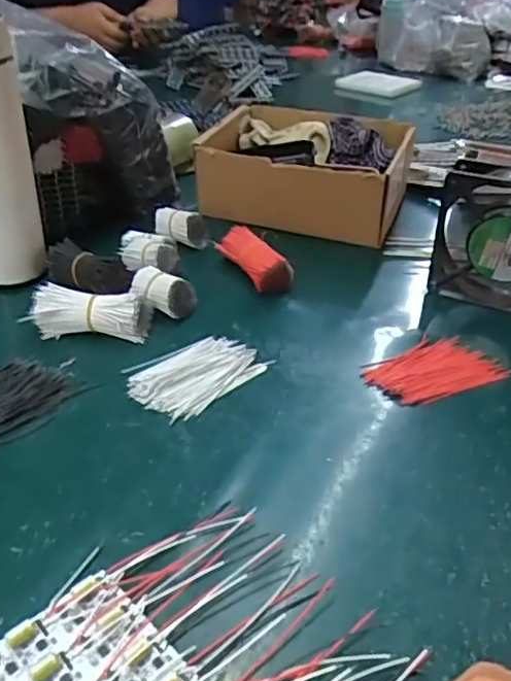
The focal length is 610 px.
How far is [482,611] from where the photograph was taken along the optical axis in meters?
0.316

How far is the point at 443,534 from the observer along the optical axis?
354 mm

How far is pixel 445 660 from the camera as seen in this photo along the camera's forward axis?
0.971 ft

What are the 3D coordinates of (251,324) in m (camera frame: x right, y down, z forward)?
(-0.003, -0.015, 0.529)

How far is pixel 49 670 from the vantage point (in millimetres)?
284

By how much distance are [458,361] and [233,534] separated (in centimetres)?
23.6

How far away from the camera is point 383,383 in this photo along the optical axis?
462mm

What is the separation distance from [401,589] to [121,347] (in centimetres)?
28.6

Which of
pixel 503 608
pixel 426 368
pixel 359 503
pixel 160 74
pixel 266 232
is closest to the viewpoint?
pixel 503 608

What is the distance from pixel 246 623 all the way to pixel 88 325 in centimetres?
28.1

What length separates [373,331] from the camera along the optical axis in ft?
1.718

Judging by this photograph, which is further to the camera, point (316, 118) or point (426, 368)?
point (316, 118)

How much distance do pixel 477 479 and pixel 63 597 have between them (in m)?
0.252

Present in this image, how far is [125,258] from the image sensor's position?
580 millimetres

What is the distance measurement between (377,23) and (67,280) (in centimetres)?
151.4

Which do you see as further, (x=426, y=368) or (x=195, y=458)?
(x=426, y=368)

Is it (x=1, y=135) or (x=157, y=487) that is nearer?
(x=157, y=487)

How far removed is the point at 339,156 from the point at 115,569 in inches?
21.05

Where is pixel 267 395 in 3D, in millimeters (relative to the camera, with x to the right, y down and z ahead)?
(9, 40, 450)

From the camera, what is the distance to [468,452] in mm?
403

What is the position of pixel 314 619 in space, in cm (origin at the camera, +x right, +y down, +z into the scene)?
(3.0, 13.9, 31.2)

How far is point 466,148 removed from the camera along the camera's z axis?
80.4 cm

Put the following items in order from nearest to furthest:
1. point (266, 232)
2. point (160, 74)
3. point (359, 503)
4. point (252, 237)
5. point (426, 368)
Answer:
point (359, 503), point (426, 368), point (252, 237), point (266, 232), point (160, 74)
